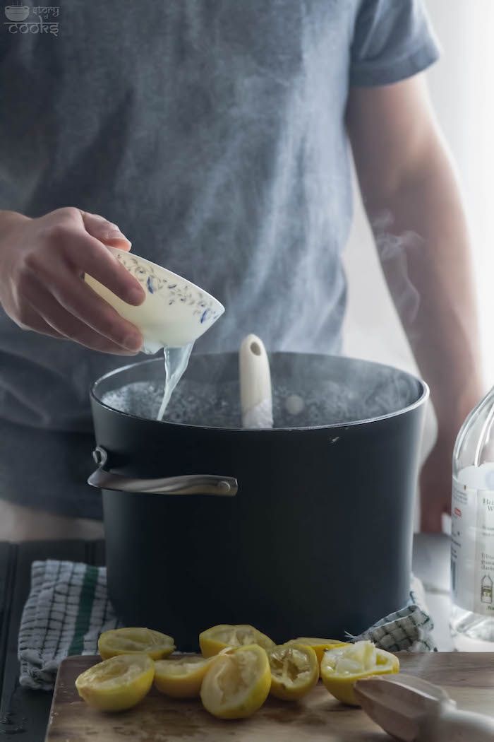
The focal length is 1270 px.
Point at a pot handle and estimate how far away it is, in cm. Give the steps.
Pixel: (161, 483)
Opposite edges: (90, 475), (237, 489)
Size in the image = √((237 − 90)² + (489 − 475)²) = 148 px
Actual size ≈ 11.9 cm
Depth = focal length × actual size / size in the image = 1270 × 11.9 / 148 = 102.1 cm
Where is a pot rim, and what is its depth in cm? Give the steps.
Pixel: (270, 431)
Opposite edges: (92, 398), (428, 398)
Size in the image = 428 − 92 = 336 px
Actual size ≈ 28.5 cm
Depth = focal length × actual size / size in the image = 1270 × 28.5 / 336 = 107.7 cm
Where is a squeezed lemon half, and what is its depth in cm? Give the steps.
Pixel: (354, 668)
Opposite edges: (322, 680), (394, 654)
Size in the image = √((394 − 322)² + (680 − 654)²) = 77 px
Actual size ≈ 6.0 cm
Depth = focal length × actual size / size in the image = 1270 × 6.0 / 77 = 99.0 cm
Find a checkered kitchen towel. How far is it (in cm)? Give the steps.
Pixel: (89, 613)
Opposite edges: (21, 619), (430, 625)
Size in the image = √((430 − 21)² + (625 − 619)²) = 409 px
Actual size ≈ 37.4 cm
Depth = focal length × actual size / size in the image = 1270 × 37.4 / 409 = 116.1 cm
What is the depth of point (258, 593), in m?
1.05
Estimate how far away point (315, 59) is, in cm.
139.5
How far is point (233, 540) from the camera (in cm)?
104.3
